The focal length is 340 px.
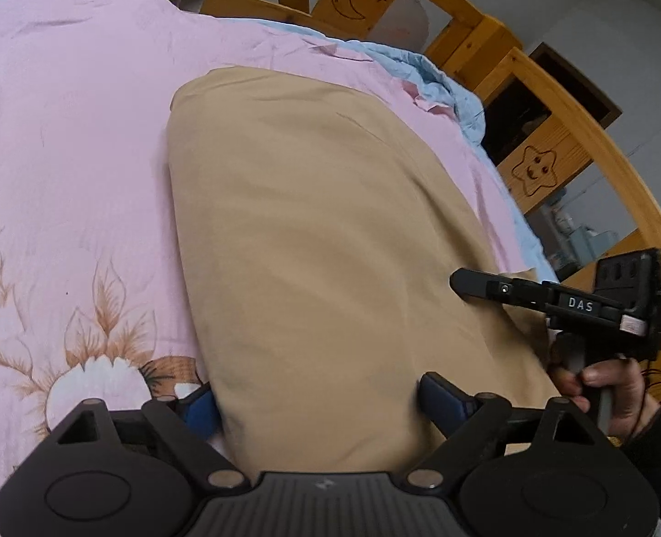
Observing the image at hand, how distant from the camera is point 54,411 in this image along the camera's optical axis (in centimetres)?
9.9

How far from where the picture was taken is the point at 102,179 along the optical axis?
0.566ft

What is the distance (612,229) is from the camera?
5.644 ft

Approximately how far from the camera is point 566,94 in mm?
461

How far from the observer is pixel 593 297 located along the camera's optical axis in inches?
7.43

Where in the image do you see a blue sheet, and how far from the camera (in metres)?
(437, 77), 0.587 metres

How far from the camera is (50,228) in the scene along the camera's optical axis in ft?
0.451

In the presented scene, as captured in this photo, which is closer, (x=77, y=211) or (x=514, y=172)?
(x=77, y=211)

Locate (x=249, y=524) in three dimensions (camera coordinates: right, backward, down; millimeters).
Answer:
(-14, -43, 42)

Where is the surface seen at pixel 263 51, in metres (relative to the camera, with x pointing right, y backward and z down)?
(-0.088, -0.381, -0.294)

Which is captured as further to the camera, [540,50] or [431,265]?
[540,50]

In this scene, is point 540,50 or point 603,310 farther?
point 540,50

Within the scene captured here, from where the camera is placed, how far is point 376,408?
0.125m

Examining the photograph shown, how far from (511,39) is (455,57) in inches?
5.63

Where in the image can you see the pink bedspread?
[62,155]

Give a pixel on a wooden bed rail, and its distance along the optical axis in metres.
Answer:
[552, 132], 0.503 metres

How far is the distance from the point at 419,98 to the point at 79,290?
608 mm

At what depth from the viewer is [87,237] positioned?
0.150 metres

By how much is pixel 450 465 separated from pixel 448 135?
58.0 centimetres

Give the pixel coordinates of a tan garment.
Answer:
[318, 237]

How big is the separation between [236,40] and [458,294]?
0.411 metres
